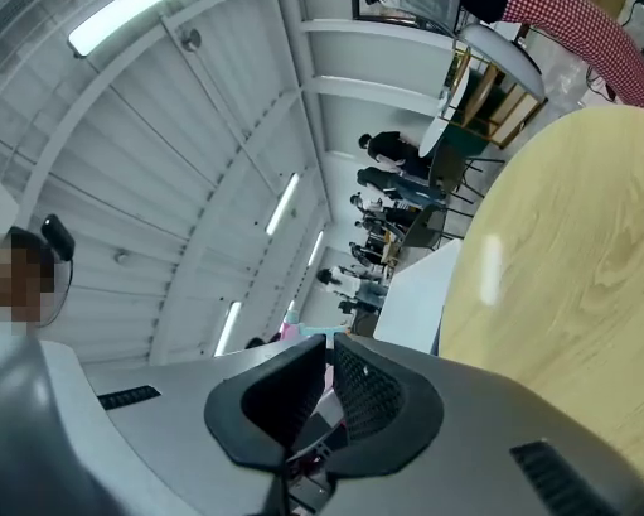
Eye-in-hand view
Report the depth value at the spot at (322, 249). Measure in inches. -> about 169.0 inches
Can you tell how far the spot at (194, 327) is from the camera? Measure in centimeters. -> about 228.3 centimeters
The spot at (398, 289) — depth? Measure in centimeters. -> about 160.5 centimeters
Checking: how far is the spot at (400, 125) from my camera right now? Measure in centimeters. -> about 237.3 centimeters
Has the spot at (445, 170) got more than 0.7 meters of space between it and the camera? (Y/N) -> Y
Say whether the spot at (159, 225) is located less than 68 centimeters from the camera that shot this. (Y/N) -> N
